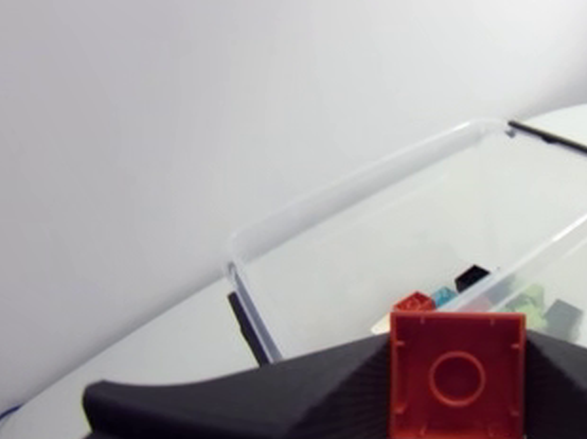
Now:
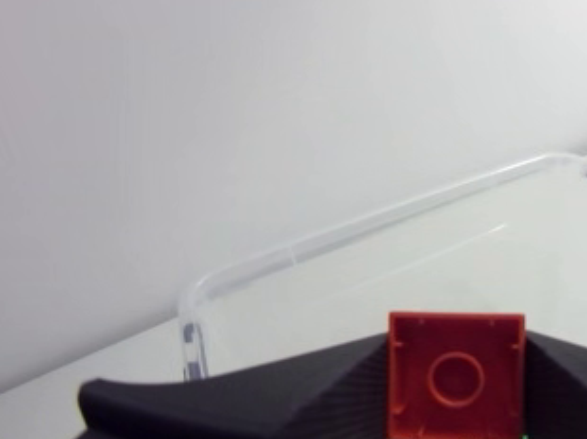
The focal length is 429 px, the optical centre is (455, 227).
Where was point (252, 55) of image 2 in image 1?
[234, 65]
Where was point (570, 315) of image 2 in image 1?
[509, 240]
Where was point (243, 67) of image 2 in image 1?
[227, 75]
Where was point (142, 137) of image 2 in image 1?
[150, 142]
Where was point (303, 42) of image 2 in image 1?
[274, 49]
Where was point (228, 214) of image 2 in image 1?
[226, 198]
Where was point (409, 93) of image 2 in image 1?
[366, 80]
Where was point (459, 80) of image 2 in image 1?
[407, 64]
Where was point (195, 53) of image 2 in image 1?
[187, 69]
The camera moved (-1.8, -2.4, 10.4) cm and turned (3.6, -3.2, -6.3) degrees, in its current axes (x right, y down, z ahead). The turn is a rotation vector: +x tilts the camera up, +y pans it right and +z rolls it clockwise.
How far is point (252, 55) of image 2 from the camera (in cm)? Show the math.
In image 1: (234, 65)
Lens distortion: too large to triangulate
Depth ~ 39.0 cm
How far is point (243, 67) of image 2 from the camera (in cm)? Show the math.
In image 1: (227, 75)
Lens distortion: too large to triangulate
Depth ~ 38.9 cm
